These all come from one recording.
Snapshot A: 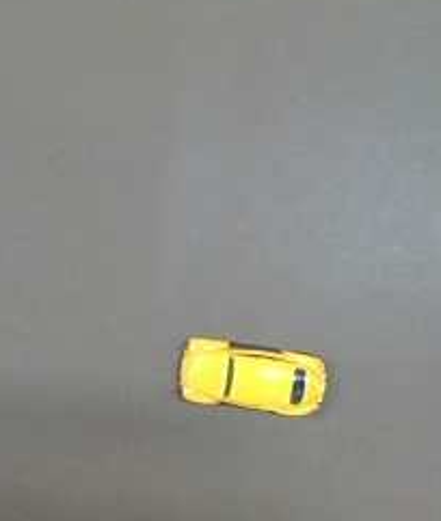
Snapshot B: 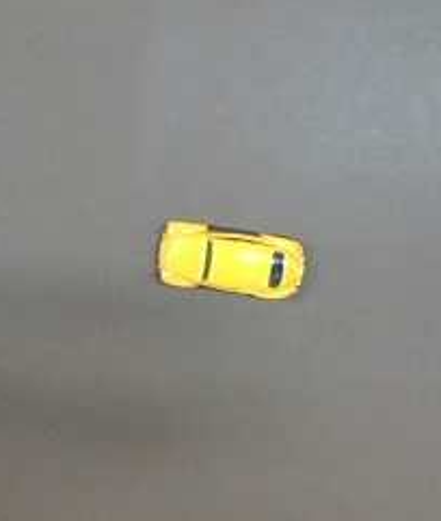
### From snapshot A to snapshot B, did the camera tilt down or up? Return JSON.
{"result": "down"}

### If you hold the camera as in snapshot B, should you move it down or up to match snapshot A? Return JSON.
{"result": "up"}

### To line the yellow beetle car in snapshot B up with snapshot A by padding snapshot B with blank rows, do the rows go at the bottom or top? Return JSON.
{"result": "top"}

